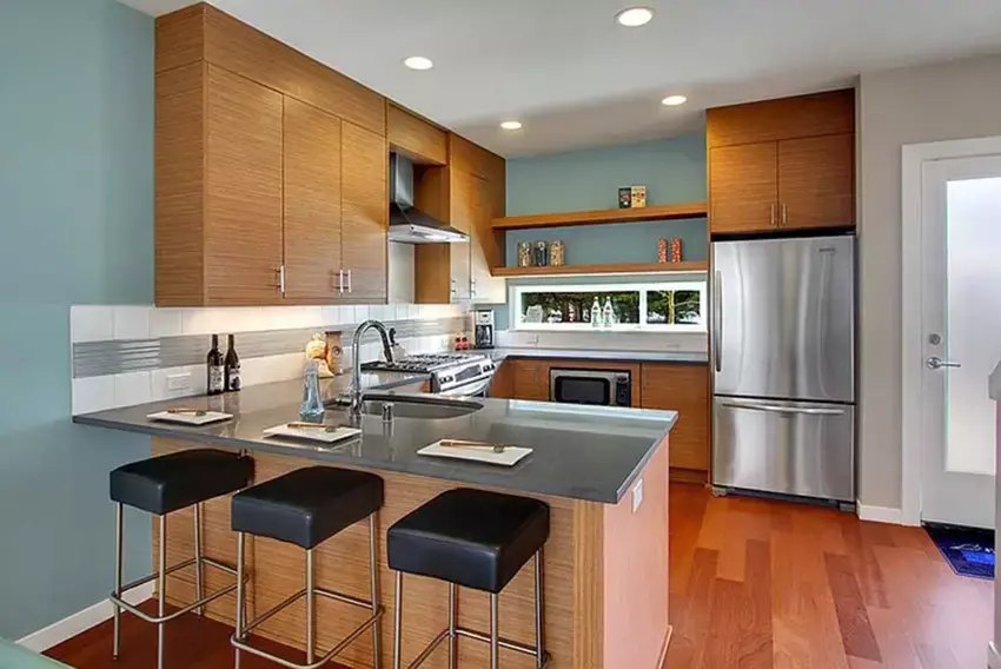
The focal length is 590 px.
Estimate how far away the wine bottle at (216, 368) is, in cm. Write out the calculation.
Edge pixels: (215, 334), (215, 394)
Real size ~ 28.9 cm
Apparent size = 394 - 334 = 60 px
Distance = focal length * real size / apparent size = 590 * 28.9 / 60 = 284.2 cm
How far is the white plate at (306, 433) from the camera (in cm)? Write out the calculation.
Edge pixels: (267, 428), (357, 436)
Real size ~ 28.6 cm
Apparent size = sqrt((357 - 267)**2 + (436 - 428)**2) = 90 px
Distance = focal length * real size / apparent size = 590 * 28.6 / 90 = 187.5 cm
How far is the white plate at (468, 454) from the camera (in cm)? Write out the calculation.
Edge pixels: (423, 447), (525, 457)
Real size ~ 28.1 cm
Apparent size = sqrt((525 - 423)**2 + (457 - 447)**2) = 102 px
Distance = focal length * real size / apparent size = 590 * 28.1 / 102 = 162.5 cm
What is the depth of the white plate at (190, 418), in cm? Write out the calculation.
Edge pixels: (147, 417), (233, 417)
Real size ~ 30.8 cm
Apparent size = 233 - 147 = 86 px
Distance = focal length * real size / apparent size = 590 * 30.8 / 86 = 211.3 cm
